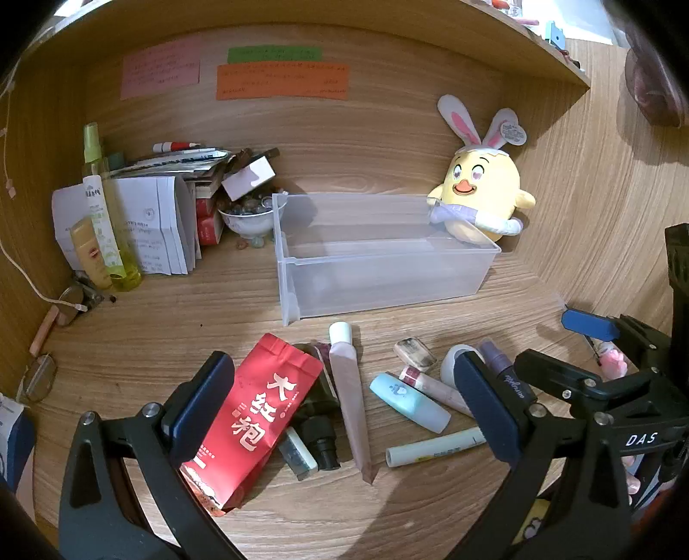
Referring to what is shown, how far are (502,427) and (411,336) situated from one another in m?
0.203

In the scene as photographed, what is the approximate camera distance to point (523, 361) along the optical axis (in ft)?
0.382

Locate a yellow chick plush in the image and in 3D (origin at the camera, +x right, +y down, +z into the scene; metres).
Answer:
[482, 190], at (0.222, -0.141, 0.364)

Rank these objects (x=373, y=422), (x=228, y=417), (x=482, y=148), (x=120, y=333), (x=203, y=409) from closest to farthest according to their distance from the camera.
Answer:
(x=203, y=409), (x=228, y=417), (x=373, y=422), (x=120, y=333), (x=482, y=148)

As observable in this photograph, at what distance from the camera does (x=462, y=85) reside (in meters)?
0.365

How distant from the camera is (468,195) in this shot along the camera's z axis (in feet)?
1.253

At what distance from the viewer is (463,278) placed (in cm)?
29.8

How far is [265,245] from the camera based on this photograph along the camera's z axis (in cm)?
37.6

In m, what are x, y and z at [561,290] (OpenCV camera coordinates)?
(0.365, 0.019, 0.334)

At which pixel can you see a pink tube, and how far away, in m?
[349, 388], 0.193 m

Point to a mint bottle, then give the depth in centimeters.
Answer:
(409, 401), 18.9 centimeters

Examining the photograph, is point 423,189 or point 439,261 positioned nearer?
point 439,261

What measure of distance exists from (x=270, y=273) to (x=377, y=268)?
5.81 inches

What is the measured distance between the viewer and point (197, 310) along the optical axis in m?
0.261

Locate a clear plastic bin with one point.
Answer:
[388, 276]

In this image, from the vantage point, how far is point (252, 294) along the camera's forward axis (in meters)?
0.291

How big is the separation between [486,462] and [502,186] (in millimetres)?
384

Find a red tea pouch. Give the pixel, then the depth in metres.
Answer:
(254, 414), 0.149 metres

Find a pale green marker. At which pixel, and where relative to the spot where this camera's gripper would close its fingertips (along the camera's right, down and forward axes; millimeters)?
(435, 450), offset (66, 89, 23)

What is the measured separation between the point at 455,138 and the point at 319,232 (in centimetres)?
33.2

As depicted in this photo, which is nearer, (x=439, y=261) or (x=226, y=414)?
(x=226, y=414)

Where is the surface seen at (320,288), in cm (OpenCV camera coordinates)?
(-2.2, 0.9, 24.6)

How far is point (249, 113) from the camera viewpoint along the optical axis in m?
0.335
